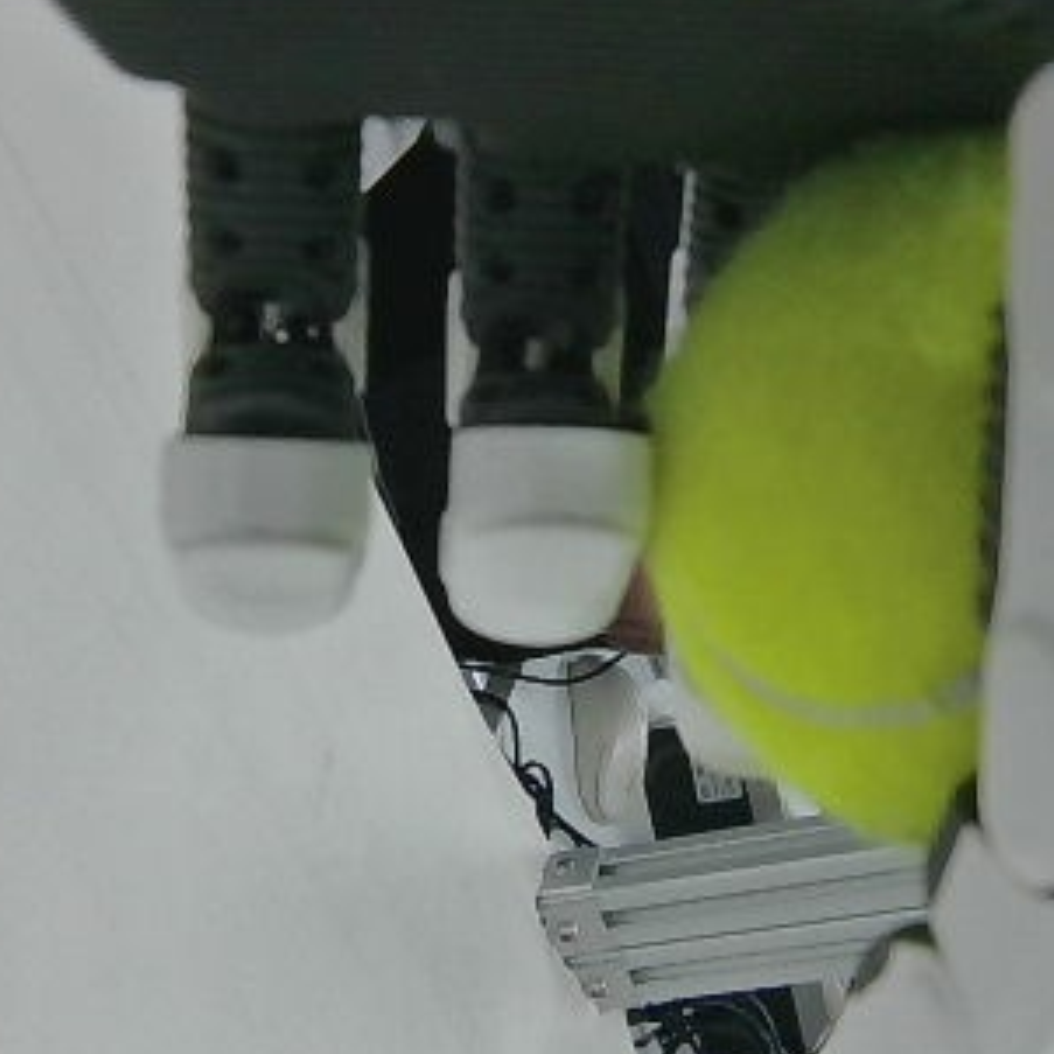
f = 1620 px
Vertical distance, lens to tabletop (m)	0.27
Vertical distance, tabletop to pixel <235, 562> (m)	0.20
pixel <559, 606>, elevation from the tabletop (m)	0.22
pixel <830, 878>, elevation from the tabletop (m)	0.12
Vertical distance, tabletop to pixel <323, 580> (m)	0.20
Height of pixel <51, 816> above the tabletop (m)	0.00
